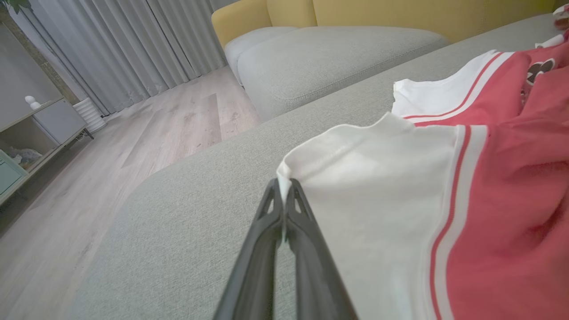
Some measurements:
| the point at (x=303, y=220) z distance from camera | 0.08 metres. |
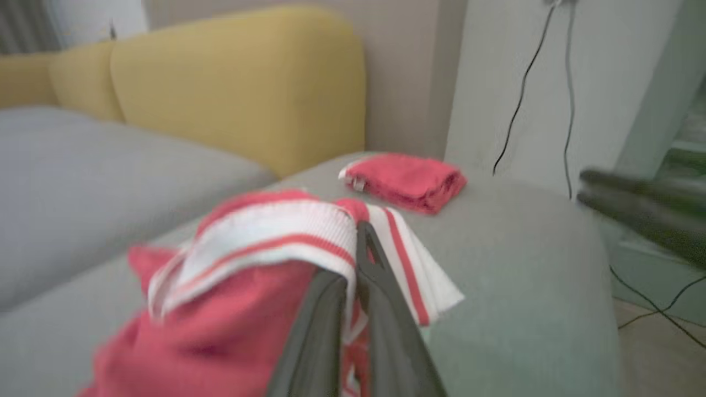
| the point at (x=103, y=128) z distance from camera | 0.89 metres. |
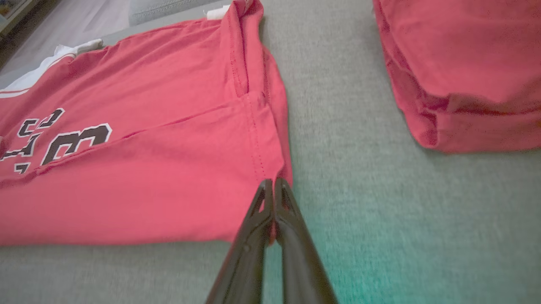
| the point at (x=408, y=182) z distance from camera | 0.12 metres. |
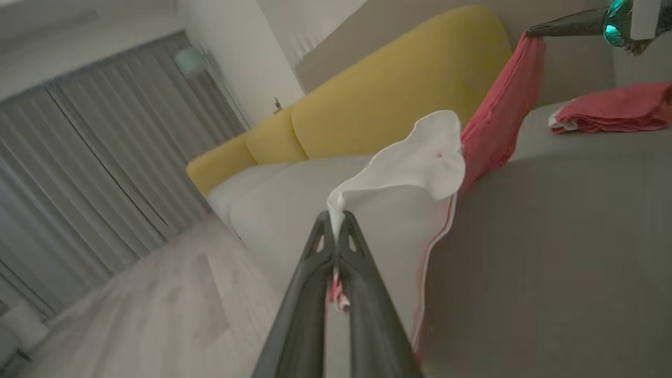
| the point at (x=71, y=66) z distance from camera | 2.45 metres. |
